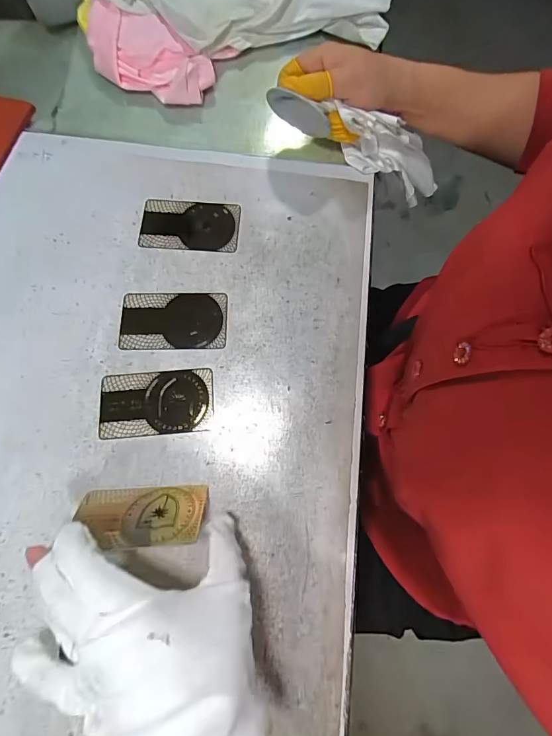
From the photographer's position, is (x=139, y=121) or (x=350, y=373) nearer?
(x=350, y=373)

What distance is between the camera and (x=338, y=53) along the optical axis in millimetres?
303

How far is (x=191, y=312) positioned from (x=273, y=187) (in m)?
0.141

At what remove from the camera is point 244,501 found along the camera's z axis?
30.5 centimetres

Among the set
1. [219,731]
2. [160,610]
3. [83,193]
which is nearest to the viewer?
[219,731]

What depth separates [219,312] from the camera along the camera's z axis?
33.2 cm

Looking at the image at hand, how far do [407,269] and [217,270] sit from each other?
39.61 inches

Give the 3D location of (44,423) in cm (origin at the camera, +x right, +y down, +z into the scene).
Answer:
(-17.5, 4.0, 32.1)

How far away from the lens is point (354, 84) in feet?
0.990

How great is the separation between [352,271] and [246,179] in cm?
13.3

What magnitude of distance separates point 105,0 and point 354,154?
0.304 meters

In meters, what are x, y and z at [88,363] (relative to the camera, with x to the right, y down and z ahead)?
(-0.148, -0.006, 0.328)

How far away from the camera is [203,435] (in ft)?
1.033

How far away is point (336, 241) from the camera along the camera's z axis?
1.112 feet

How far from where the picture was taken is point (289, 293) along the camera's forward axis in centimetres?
33.4

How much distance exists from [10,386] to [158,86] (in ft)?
1.025

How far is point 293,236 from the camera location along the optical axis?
13.55 inches

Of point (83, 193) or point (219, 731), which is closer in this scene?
point (219, 731)

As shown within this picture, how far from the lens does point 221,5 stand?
381 millimetres

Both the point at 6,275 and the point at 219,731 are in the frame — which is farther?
the point at 6,275

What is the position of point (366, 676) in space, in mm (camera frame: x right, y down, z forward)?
(212, 695, 983)

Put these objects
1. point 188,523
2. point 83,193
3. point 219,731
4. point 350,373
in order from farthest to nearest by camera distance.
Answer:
point 83,193 → point 350,373 → point 188,523 → point 219,731

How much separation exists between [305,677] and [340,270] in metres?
0.291
